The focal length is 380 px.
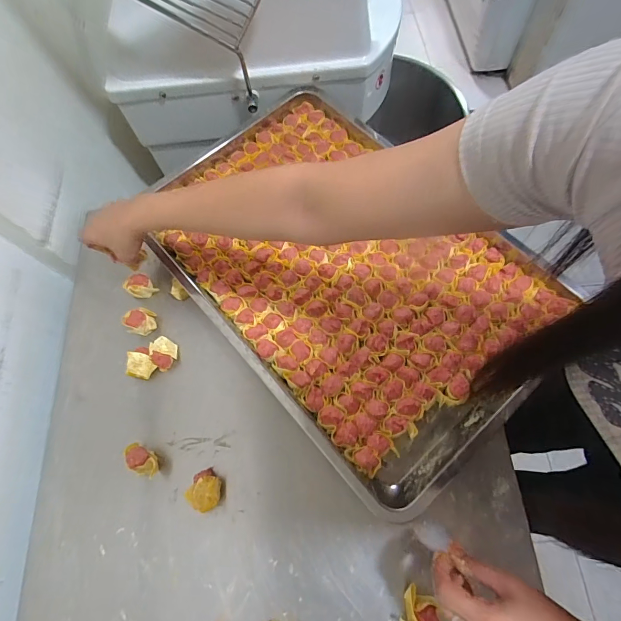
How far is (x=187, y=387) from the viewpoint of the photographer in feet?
1.720

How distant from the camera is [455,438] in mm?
475

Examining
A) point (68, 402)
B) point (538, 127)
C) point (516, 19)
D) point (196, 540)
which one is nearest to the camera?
point (538, 127)

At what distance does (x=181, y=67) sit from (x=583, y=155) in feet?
2.128

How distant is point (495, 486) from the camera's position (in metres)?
0.477

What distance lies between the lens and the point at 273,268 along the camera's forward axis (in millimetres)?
550

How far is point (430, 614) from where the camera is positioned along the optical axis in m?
0.394

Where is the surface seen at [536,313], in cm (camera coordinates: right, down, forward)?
(30.0, 0.3, 50.0)

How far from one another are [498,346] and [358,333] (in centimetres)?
18.0

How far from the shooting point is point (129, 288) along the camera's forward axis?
551mm

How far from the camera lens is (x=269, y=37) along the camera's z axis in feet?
2.015

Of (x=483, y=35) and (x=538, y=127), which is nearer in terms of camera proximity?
(x=538, y=127)

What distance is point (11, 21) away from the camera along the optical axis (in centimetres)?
53.6

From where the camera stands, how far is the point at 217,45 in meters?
0.568

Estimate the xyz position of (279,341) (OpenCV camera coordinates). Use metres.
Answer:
(-0.042, 0.042, 0.508)

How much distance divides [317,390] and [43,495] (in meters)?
0.393

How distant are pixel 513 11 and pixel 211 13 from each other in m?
1.326

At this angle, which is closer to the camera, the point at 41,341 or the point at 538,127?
the point at 538,127

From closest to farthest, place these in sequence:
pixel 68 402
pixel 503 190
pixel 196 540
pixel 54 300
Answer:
1. pixel 503 190
2. pixel 196 540
3. pixel 68 402
4. pixel 54 300

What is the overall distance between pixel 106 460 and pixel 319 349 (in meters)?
0.320

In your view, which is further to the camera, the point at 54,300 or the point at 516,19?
the point at 516,19

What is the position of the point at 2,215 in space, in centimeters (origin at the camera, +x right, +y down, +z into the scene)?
(-40.4, -12.5, 49.3)

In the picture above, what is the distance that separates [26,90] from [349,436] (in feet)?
2.235
